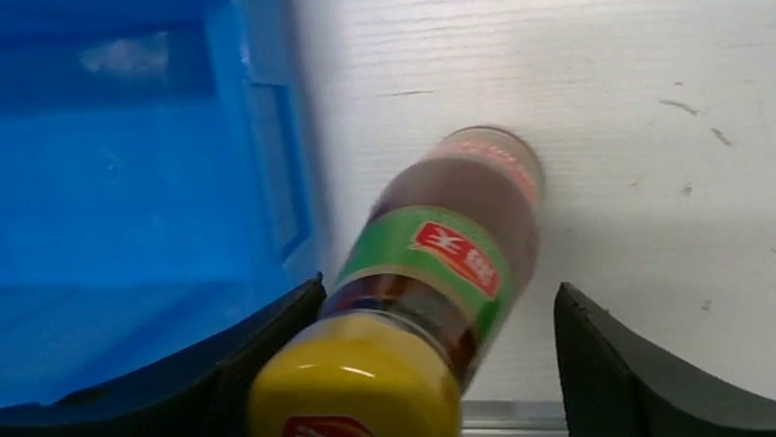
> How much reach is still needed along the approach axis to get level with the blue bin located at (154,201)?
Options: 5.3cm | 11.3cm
11.3cm
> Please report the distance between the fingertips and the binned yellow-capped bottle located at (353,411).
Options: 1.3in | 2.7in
2.7in
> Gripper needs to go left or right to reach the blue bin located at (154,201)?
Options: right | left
left
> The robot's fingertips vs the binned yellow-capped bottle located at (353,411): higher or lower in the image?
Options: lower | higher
higher
